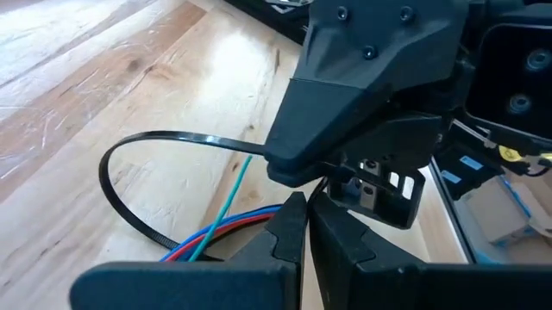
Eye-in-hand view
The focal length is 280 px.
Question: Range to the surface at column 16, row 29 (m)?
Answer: ~0.177 m.

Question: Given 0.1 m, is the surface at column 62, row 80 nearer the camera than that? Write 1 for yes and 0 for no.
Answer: 0

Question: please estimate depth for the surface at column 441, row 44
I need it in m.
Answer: ~0.097 m.

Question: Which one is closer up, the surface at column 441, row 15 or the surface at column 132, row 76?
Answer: The surface at column 441, row 15.

